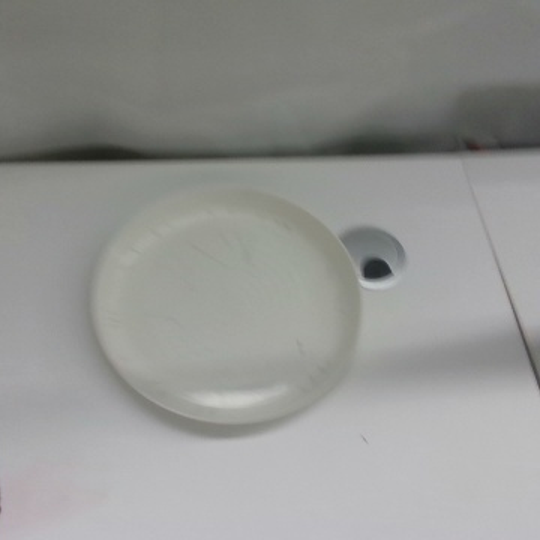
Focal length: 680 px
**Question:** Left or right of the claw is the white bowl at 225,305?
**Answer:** left

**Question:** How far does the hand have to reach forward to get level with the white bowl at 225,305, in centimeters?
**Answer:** 33.6

